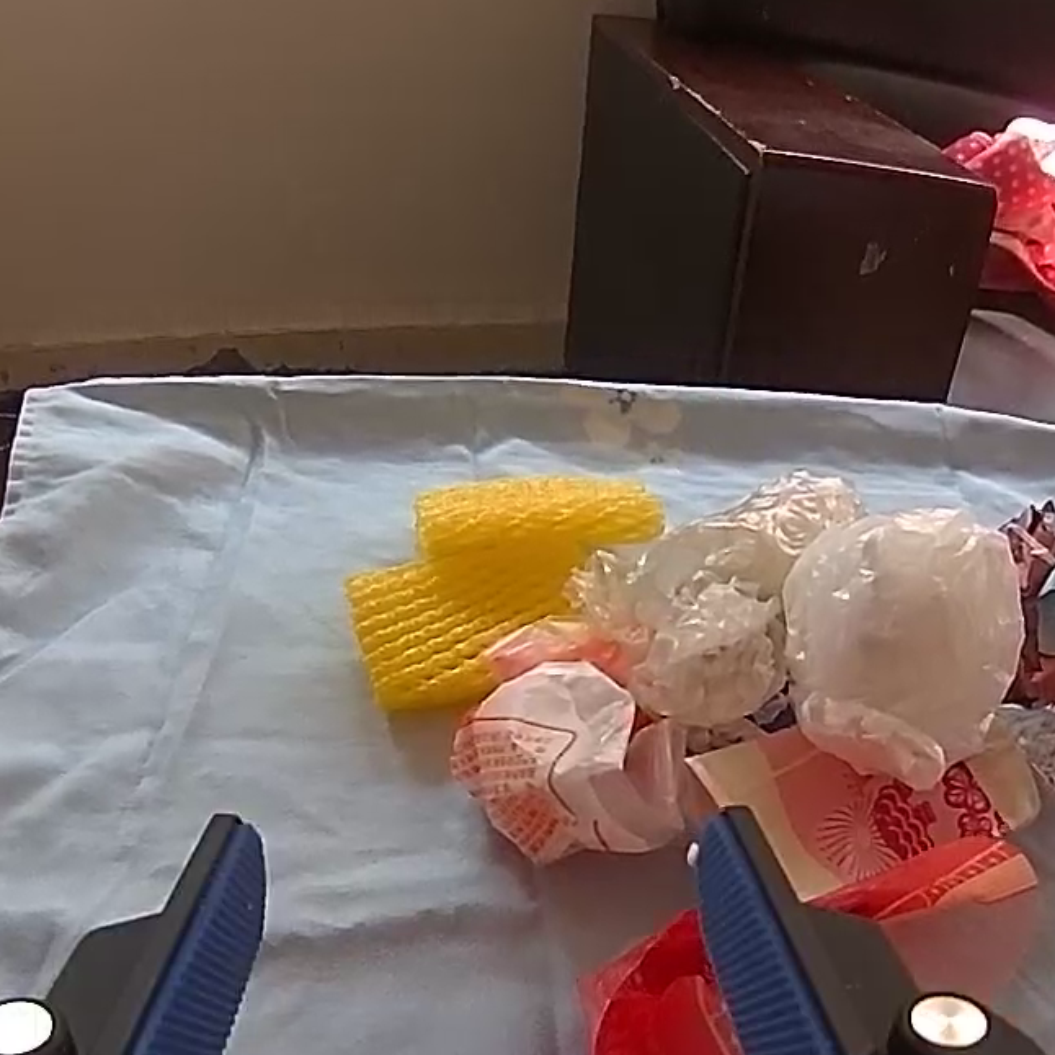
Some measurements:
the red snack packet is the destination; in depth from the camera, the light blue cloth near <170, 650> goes closer
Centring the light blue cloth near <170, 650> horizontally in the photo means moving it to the right.
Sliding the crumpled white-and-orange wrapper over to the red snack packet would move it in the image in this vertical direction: down.
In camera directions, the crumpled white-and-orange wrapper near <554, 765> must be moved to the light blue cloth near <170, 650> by 0.115 m left, 0.020 m up and 0.080 m forward.
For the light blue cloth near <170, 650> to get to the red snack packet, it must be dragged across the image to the right.
